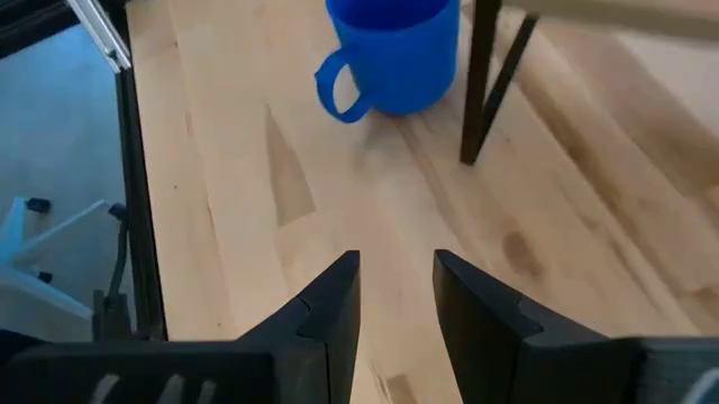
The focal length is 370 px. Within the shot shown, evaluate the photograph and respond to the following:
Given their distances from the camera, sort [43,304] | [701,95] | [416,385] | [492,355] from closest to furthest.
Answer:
[492,355] → [416,385] → [701,95] → [43,304]

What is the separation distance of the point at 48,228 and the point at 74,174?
23.6cm

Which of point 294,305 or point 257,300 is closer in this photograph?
point 294,305

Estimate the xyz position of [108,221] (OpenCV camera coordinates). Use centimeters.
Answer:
(-95.9, 7.1, 133.9)

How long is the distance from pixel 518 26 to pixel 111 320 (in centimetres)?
38.7

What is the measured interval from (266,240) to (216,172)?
0.280ft

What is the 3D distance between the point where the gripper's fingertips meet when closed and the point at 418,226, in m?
0.154

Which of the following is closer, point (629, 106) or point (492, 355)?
point (492, 355)

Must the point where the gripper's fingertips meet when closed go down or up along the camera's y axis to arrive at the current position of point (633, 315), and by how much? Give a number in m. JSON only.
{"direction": "down", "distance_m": 0.049}

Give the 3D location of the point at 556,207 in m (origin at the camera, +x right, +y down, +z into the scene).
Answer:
(0.129, 0.003, 0.247)

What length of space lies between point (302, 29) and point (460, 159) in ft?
0.700

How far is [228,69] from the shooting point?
36.2 centimetres

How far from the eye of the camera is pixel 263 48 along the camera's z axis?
36.3cm

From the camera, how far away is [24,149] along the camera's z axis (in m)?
1.627

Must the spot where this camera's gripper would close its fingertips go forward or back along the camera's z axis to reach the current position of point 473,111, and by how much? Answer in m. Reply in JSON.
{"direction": "forward", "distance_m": 0.117}

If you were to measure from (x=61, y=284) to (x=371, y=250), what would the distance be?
4.959 ft

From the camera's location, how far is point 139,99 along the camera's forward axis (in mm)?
372

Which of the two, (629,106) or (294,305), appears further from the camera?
(629,106)

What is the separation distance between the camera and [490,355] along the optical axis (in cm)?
6.9

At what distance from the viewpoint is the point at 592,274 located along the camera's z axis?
227mm

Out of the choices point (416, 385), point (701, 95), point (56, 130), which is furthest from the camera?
point (56, 130)

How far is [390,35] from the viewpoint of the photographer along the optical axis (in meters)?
0.214

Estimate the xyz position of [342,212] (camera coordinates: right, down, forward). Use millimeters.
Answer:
(-19, 8, 278)

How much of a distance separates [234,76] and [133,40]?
0.512 ft

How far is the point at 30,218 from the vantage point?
1.452 m

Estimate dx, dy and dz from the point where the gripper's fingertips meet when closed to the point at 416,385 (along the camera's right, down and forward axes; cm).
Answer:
(1.9, 9.3, 11.3)

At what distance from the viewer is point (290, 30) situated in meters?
0.365
